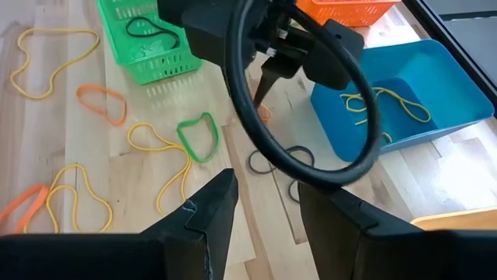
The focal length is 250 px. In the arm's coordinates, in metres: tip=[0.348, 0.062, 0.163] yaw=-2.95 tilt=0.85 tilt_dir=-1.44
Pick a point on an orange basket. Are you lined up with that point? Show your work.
Orange basket: pixel (356, 12)
Going straight down, the gripper lands at: (246, 233)
Offset right in the image: about 0.170 m
Offset up in the image: about 0.325 m
Image right, in the arm's axes = (cos(yaw), sin(yaw)) = (cos(-2.95), sin(-2.95)) = (-0.982, -0.190)
Image up, in the arm's axes = (-sin(yaw), cos(yaw)) = (0.190, -0.982)
Move = offset right * image right + offset up * image up = 0.170 * (-0.982, -0.190) + 0.325 * (0.190, -0.982) = (-0.105, -0.351) m
Goal = tip + move = (0.348, 0.062) + (-0.105, -0.351) = (0.243, -0.289) m
Length of the move = sqrt((-0.105)^2 + (-0.351)^2) = 0.366 m
Lined up (within 0.02 m)? 0.366 >= 0.02, so no
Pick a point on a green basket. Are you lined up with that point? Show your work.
Green basket: pixel (152, 62)
Going straight down, the gripper lands at: (246, 233)
Offset right in the image: about -0.114 m
Offset up in the image: about 0.181 m
Image right, in the arm's axes = (cos(yaw), sin(yaw)) = (cos(-2.95), sin(-2.95)) = (-0.982, -0.190)
Image up, in the arm's axes = (-sin(yaw), cos(yaw)) = (0.190, -0.982)
Move = offset right * image right + offset up * image up = -0.114 * (-0.982, -0.190) + 0.181 * (0.190, -0.982) = (0.146, -0.156) m
Goal = tip + move = (0.348, 0.062) + (0.146, -0.156) = (0.494, -0.094) m
Length of the move = sqrt(0.146^2 + (-0.156)^2) = 0.214 m
Lined up (within 0.02 m)? 0.214 >= 0.02, so no
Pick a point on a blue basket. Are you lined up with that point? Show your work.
Blue basket: pixel (413, 68)
Going straight down, the gripper lands at: (246, 233)
Offset right in the image: about 0.244 m
Offset up in the image: about 0.228 m
Image right, in the arm's axes = (cos(yaw), sin(yaw)) = (cos(-2.95), sin(-2.95)) = (-0.982, -0.190)
Image up, in the arm's axes = (-sin(yaw), cos(yaw)) = (0.190, -0.982)
Move = offset right * image right + offset up * image up = 0.244 * (-0.982, -0.190) + 0.228 * (0.190, -0.982) = (-0.196, -0.270) m
Goal = tip + move = (0.348, 0.062) + (-0.196, -0.270) = (0.152, -0.208) m
Length of the move = sqrt((-0.196)^2 + (-0.270)^2) = 0.334 m
Lined up (within 0.02 m)? 0.334 >= 0.02, so no
